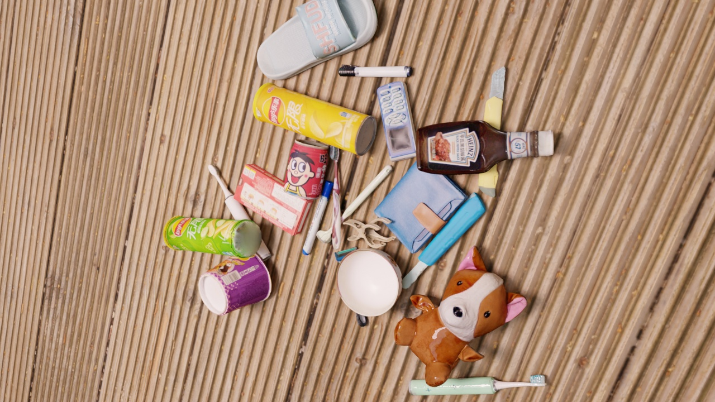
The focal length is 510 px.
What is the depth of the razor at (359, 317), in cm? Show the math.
Edge pixels: (344, 249), (366, 324)
Physical size parallel to the image plane ≈ 13.9 cm
Size in the image = √((366 − 344)² + (324 − 249)²) = 78 px
Depth = focal length × physical size / size in the image = 510 × 13.9 / 78 = 90.9 cm
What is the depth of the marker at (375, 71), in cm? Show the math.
Edge pixels: (338, 70), (412, 72)
Physical size parallel to the image plane ≈ 12.2 cm
Size in the image = √((412 − 338)² + (72 − 70)²) = 74 px
Depth = focal length × physical size / size in the image = 510 × 12.2 / 74 = 84.1 cm
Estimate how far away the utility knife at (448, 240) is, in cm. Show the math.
Edge pixels: (481, 198), (402, 288)
Physical size parallel to the image plane ≈ 19.3 cm
Size in the image = √((481 − 402)² + (288 − 198)²) = 120 px
Depth = focal length × physical size / size in the image = 510 × 19.3 / 120 = 82.0 cm
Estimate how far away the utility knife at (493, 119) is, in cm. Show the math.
Edge pixels: (496, 70), (486, 195)
Physical size parallel to the image plane ≈ 18.9 cm
Size in the image = √((496 − 486)² + (195 − 70)²) = 125 px
Depth = focal length × physical size / size in the image = 510 × 18.9 / 125 = 77.1 cm
